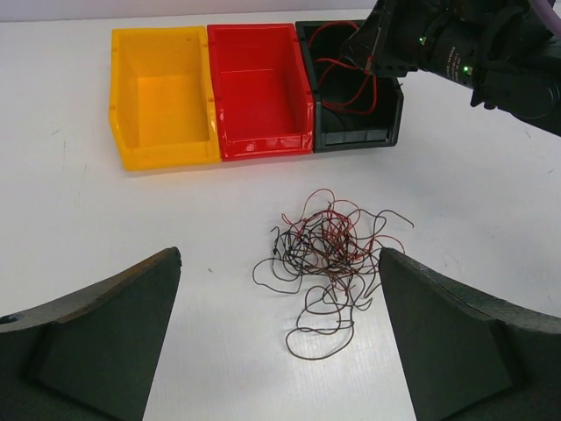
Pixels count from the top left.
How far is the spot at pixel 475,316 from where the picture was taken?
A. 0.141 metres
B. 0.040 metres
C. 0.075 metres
C
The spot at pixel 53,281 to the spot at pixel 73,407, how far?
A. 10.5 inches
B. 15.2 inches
B
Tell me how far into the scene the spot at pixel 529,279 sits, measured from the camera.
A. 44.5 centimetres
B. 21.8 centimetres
A
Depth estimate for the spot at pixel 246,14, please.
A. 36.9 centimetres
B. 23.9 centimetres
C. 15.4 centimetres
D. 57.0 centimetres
D
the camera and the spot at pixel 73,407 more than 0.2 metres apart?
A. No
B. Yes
A
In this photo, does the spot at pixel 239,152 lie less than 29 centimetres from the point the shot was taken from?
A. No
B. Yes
A
